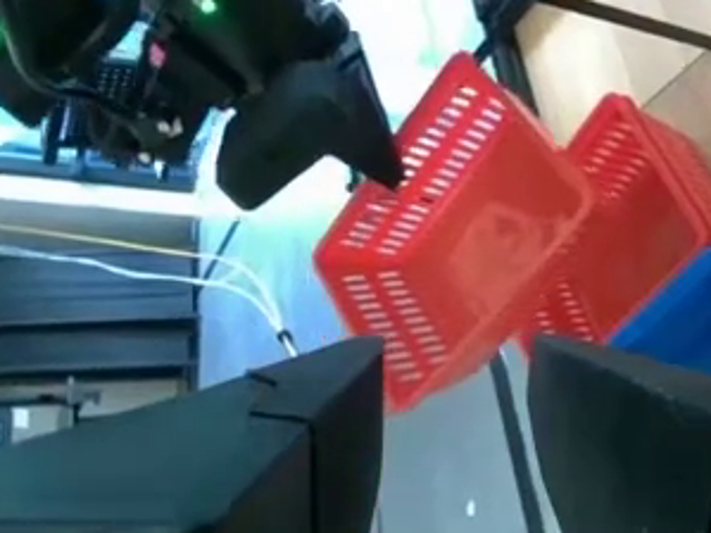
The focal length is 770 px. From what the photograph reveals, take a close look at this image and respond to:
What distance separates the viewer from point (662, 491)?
6.9 centimetres

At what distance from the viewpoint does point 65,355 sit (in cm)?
328.4

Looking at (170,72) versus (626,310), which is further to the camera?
(626,310)

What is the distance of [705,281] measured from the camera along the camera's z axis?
38.3cm

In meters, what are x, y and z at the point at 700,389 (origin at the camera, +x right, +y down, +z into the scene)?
(0.033, 0.012, 0.072)

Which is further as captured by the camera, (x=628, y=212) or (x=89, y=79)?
(x=628, y=212)

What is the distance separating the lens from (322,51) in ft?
1.198

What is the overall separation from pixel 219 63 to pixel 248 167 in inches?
2.00

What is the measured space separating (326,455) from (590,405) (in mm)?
32

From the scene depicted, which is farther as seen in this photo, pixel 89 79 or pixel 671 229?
pixel 671 229

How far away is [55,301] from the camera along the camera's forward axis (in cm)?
332.3

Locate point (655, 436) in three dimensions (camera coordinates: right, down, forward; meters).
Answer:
(0.028, 0.016, 0.072)

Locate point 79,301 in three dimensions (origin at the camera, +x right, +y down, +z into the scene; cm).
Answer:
(-117.8, 14.5, 335.1)

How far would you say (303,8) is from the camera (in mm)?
355

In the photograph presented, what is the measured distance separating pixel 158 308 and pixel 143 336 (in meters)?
0.139

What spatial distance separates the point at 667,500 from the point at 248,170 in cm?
29.8

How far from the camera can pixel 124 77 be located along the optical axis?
13.58 inches

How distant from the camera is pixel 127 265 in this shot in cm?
345.7

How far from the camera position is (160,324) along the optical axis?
3.441 metres

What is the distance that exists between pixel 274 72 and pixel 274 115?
0.024 metres
